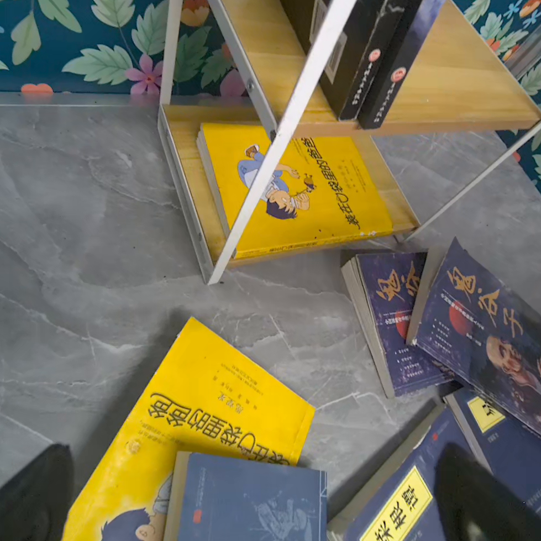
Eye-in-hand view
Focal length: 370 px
Applying a synthetic depth-of-field filter focused right near the lens, which would lose more detail, the yellow book @ [320, 204] or the navy book @ [247, 510]?
A: the navy book
B: the yellow book
-> B
Which of the gripper's sides, left or right, faces away from the yellow book @ [320, 204] from the wrist camera's view?
A: left
B: right
-> A
If the photo were cut along a vertical line running between the yellow title label @ [409, 502] and the yellow book @ [320, 204], which piece would hold the yellow book @ [320, 204], the right or left one?
A: right
B: left
-> B
Suppose the planner mirrors the frame horizontally. Which side, left or right, holds the yellow title label @ [409, 502]?
A: left
B: right
-> A
